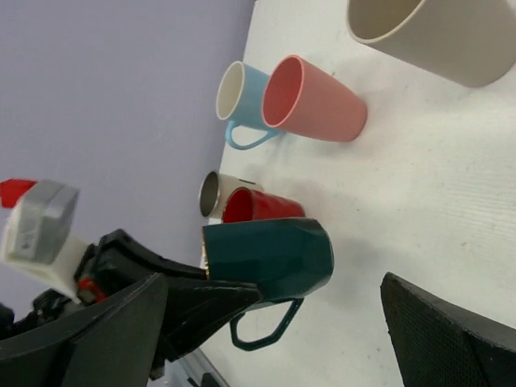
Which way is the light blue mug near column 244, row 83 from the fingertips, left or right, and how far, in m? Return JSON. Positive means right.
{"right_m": -0.040}
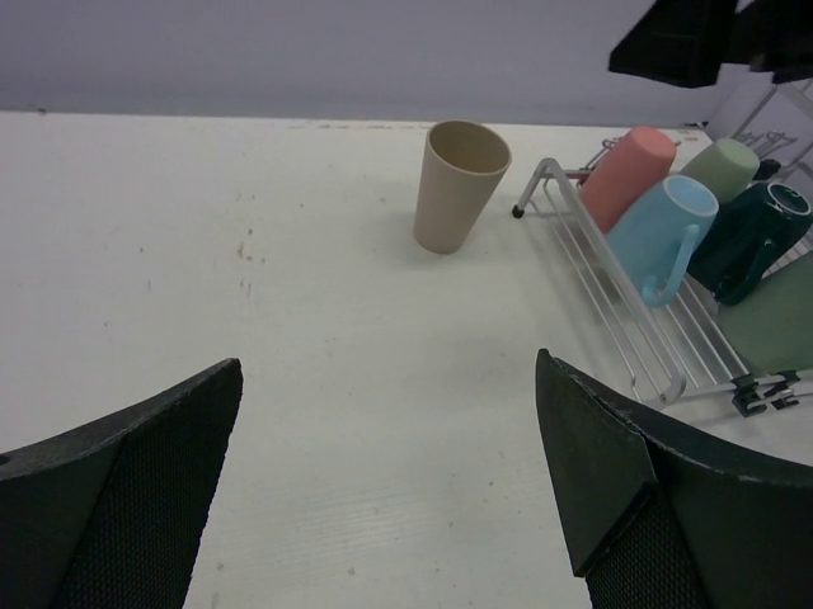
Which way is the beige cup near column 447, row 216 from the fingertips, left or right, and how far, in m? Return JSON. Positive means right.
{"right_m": 0.045}
